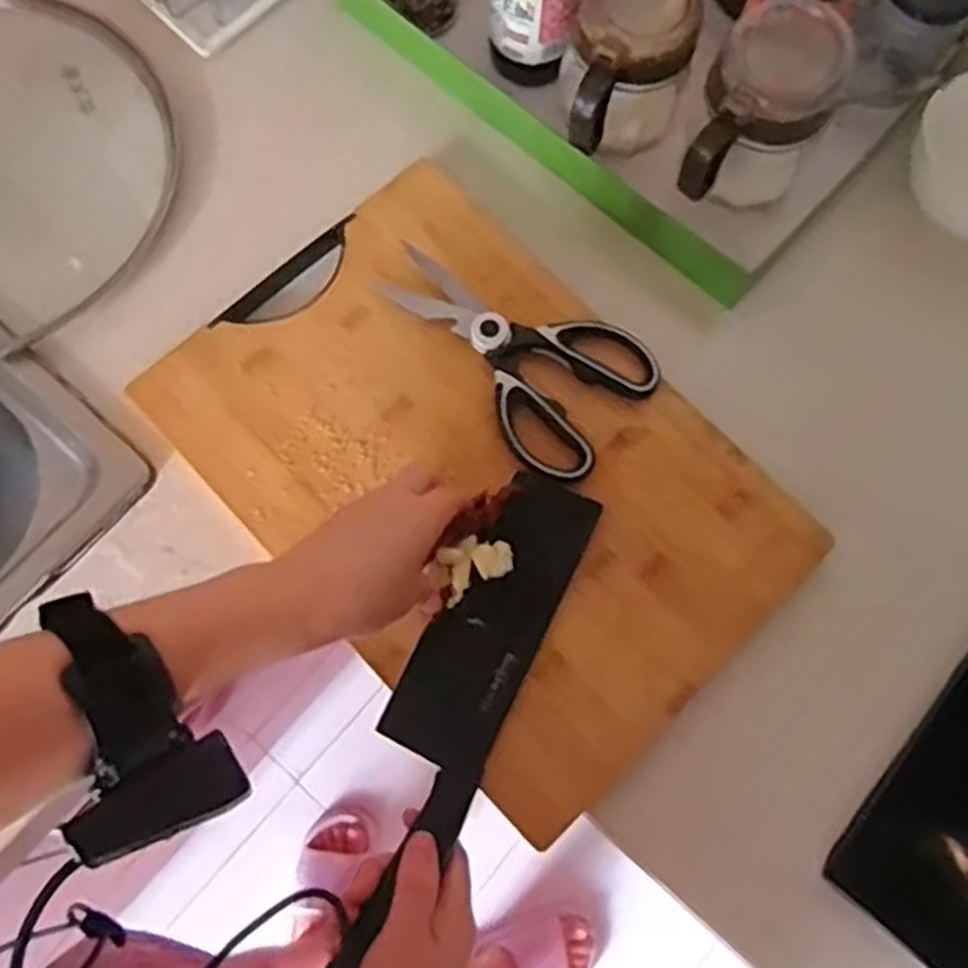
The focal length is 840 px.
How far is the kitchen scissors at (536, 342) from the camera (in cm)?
53.9
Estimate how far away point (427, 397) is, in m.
0.513
